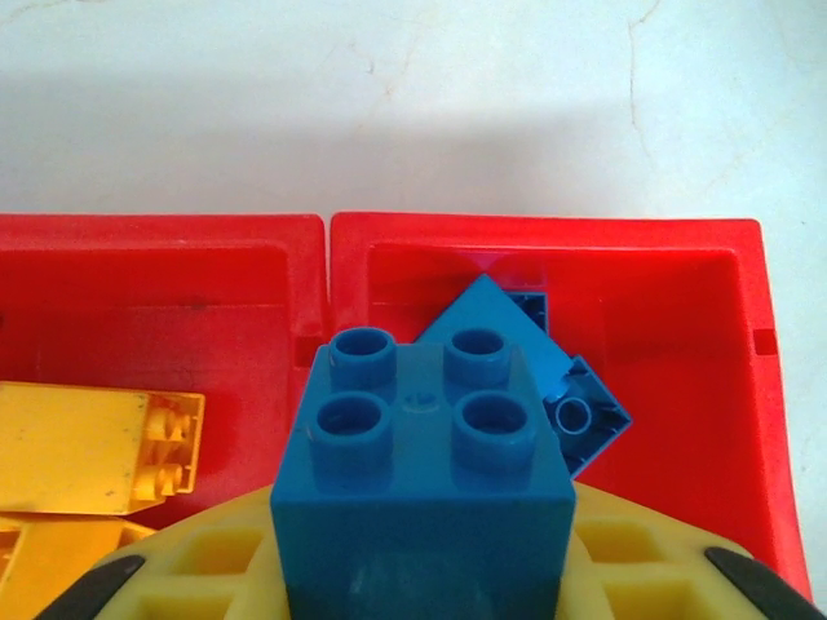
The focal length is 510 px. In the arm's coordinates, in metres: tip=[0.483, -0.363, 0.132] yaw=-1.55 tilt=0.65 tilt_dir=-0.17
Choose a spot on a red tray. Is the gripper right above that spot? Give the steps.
Red tray: at (765, 386)
Spot straight below the gripper: (422, 498)
Offset right in the image ≈ 0.097 m
Offset up in the image ≈ 0.021 m
Image right, in the arm's axes = (cos(yaw), sin(yaw)) = (cos(-1.55), sin(-1.55)) = (0.021, -1.000)
Image up, in the arm's axes = (-sin(yaw), cos(yaw)) = (1.000, 0.021)
Move = offset right · image right + offset up · image up = 0.097 · (0.021, -1.000) + 0.021 · (1.000, 0.021) = (0.023, -0.097) m
Target = tip + move = (0.483, -0.363) + (0.023, -0.097) = (0.506, -0.460) m
Distance to move = √(0.023² + (-0.097)²) = 0.100 m
Lined up (within 0.02 m)? 0.100 ≥ 0.02, so no
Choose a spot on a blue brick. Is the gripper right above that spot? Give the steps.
Blue brick: at (424, 497)
Spot straight below the gripper: (422, 498)
Offset right in the image ≈ -0.005 m
Offset up in the image ≈ 0.007 m
Image right, in the arm's axes = (cos(yaw), sin(yaw)) = (cos(-1.55), sin(-1.55)) = (0.021, -1.000)
Image up, in the arm's axes = (-sin(yaw), cos(yaw)) = (1.000, 0.021)
Move = offset right · image right + offset up · image up = -0.005 · (0.021, -1.000) + 0.007 · (1.000, 0.021) = (0.007, 0.005) m
Target = tip + move = (0.483, -0.363) + (0.007, 0.005) = (0.490, -0.358) m
Distance to move = √(0.007² + 0.005²) = 0.009 m
Lined up (within 0.02 m)? 0.009 < 0.02, so yes
